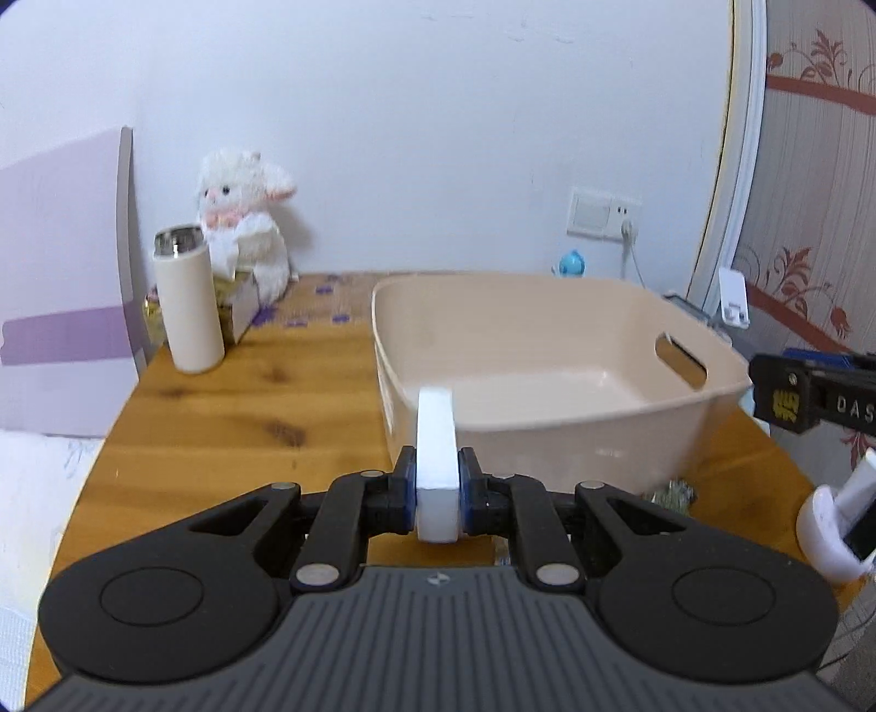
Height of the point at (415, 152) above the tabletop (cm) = 20.6
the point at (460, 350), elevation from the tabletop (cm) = 3.8
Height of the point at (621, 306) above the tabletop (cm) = 9.2
